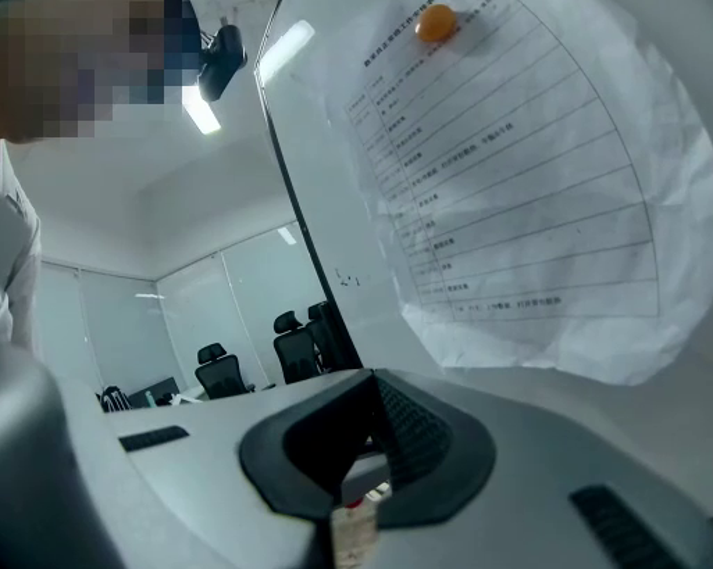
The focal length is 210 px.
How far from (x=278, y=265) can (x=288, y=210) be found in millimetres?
762

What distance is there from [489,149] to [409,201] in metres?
0.068

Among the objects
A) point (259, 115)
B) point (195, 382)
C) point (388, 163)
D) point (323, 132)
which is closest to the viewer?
point (388, 163)

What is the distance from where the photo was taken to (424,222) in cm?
14.2

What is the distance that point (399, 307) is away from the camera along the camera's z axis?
19.3 cm

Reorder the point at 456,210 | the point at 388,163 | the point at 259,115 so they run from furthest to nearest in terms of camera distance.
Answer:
the point at 259,115, the point at 388,163, the point at 456,210

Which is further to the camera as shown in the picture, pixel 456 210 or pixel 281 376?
pixel 281 376

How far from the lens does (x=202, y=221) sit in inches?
99.21

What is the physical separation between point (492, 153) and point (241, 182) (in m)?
3.296

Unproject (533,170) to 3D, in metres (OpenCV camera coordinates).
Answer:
(0.088, -0.057, 0.076)

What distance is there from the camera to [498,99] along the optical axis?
0.240 feet

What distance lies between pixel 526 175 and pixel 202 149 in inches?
135.83

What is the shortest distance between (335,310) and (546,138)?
0.970 feet

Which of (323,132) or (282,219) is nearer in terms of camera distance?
(323,132)

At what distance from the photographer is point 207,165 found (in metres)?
2.481

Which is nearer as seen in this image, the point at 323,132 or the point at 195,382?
the point at 323,132

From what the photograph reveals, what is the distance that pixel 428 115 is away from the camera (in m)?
0.109

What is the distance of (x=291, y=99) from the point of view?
0.792ft

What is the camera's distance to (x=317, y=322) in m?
2.288

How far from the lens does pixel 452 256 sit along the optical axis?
134mm

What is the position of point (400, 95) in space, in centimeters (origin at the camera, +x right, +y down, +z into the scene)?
(3.0, -13.8, 11.6)

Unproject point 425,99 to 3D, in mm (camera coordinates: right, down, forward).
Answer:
(45, -123, 105)

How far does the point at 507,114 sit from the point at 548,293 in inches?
3.93
